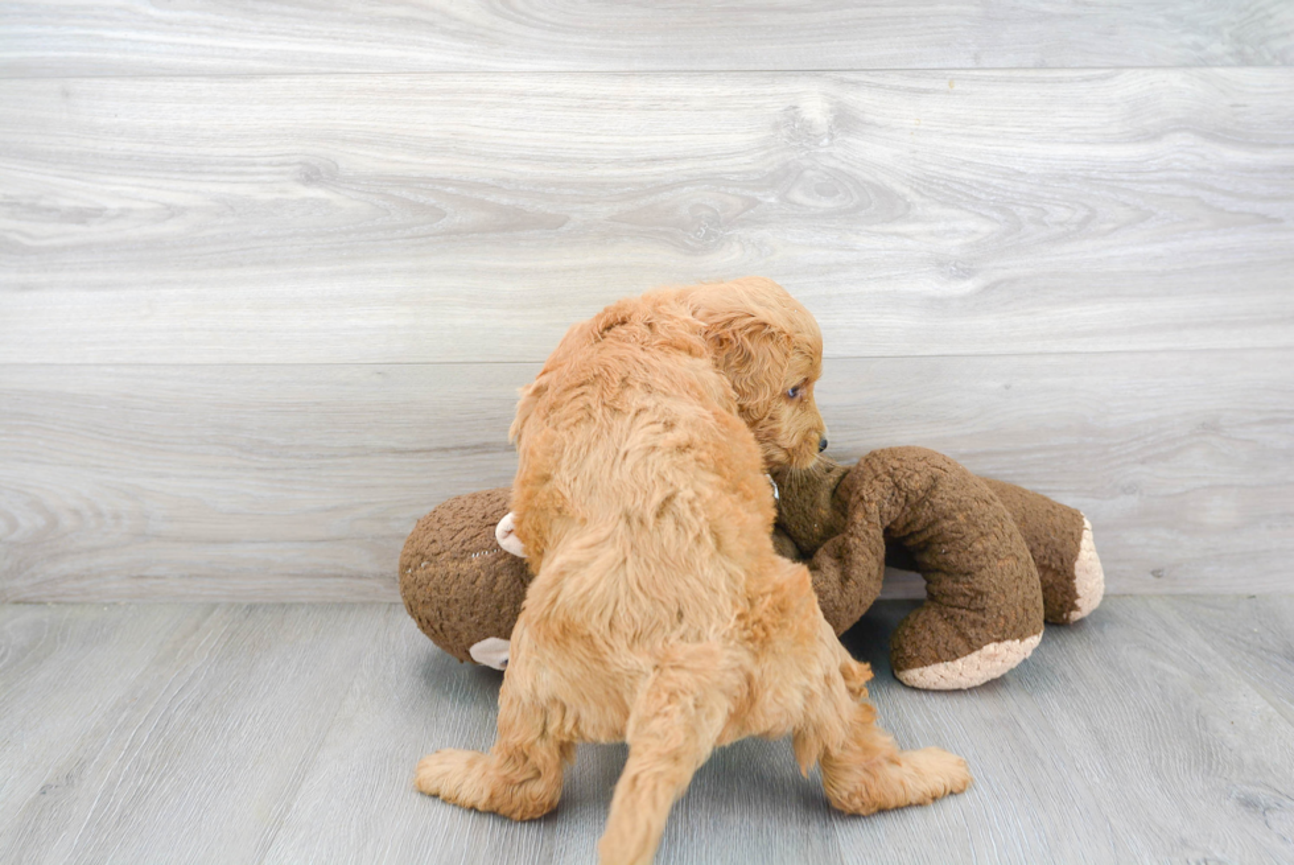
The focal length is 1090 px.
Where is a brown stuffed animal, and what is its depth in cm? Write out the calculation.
Pixel: (844, 553)
Opposite edges: (400, 569), (1097, 559)
Apparent size = √((1097 − 400)² + (569 − 559)²) = 697 px
Actual size ≈ 43.0 cm
Distance = focal length × actual size / apparent size = 1090 × 43.0 / 697 = 67.2 cm
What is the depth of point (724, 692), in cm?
50.1
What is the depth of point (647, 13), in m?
0.718
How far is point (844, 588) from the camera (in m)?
0.659
